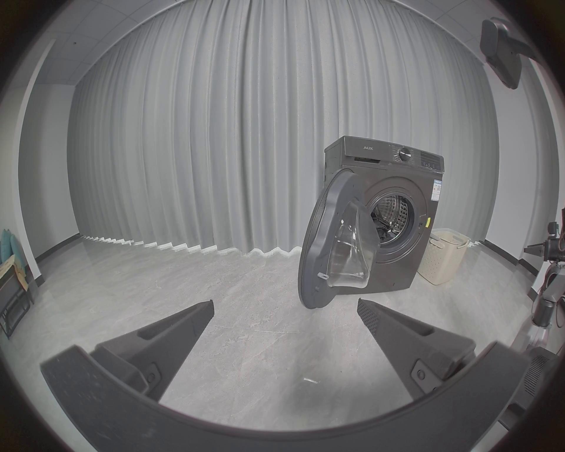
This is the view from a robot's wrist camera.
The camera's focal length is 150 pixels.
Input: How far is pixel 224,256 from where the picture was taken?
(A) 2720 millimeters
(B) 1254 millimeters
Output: B
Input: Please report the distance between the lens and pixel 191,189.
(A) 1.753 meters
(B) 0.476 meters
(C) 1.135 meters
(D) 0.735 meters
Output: C
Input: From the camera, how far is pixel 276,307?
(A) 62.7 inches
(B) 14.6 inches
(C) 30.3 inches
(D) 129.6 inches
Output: C
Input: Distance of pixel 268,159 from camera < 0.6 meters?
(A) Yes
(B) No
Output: B
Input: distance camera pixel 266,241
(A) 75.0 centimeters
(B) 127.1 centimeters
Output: B
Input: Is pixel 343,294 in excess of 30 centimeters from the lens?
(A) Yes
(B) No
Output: A
